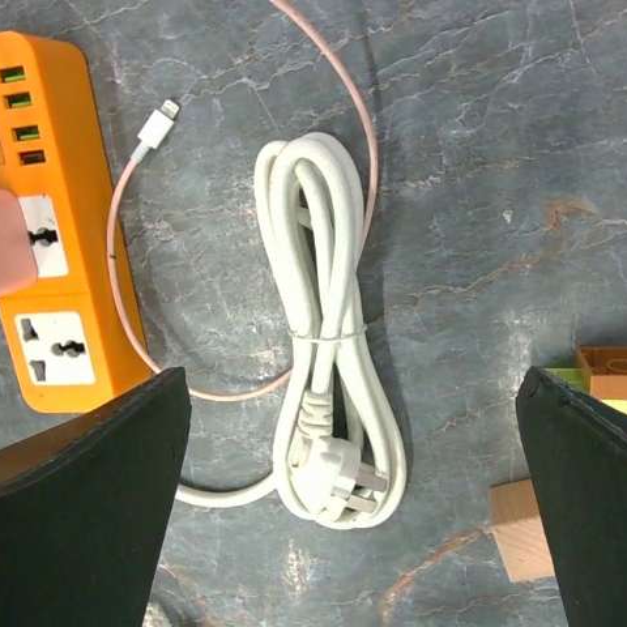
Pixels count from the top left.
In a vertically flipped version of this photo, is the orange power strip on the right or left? left
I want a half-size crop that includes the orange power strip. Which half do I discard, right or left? right
